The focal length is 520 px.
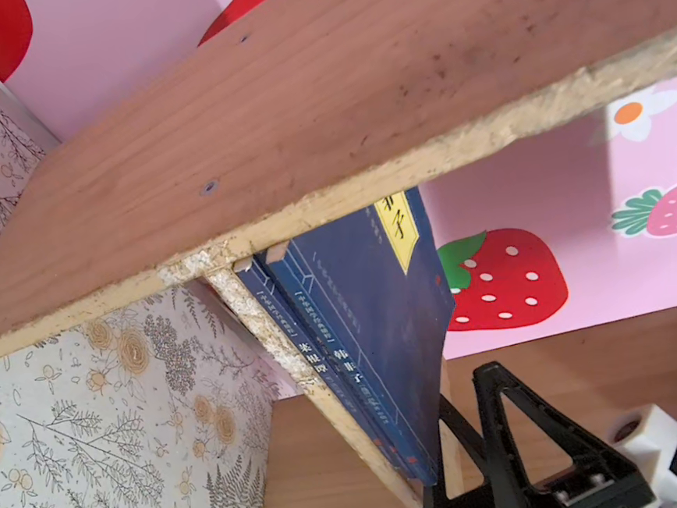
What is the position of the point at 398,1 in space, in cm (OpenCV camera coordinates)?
(2.1, -9.6, 24.6)

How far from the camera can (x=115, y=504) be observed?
36.5 cm

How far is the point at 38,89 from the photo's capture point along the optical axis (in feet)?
1.405

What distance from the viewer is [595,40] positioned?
0.172 meters

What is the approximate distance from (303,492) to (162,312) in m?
0.241

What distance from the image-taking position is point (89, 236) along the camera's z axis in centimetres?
26.6

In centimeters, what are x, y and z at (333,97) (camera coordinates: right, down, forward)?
(-0.5, -5.6, 22.4)

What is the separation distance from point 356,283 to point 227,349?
0.365 m

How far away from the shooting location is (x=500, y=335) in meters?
0.719

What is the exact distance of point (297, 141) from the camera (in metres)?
0.218

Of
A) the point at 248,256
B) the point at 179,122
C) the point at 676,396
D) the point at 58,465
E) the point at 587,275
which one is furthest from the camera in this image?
the point at 587,275

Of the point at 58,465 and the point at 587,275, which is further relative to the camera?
the point at 587,275

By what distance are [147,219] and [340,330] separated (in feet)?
0.341

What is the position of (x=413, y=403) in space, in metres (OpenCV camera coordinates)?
(0.039, 0.080, 0.301)

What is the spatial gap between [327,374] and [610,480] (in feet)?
0.444

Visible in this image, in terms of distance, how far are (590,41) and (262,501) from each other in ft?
1.707

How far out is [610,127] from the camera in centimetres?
51.3

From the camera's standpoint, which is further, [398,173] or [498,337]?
[498,337]

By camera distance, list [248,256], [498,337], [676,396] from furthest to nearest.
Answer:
[498,337]
[676,396]
[248,256]

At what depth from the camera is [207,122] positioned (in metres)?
0.275

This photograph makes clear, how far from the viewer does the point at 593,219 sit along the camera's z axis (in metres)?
0.587

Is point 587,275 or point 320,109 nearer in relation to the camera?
point 320,109

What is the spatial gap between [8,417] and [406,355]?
261mm
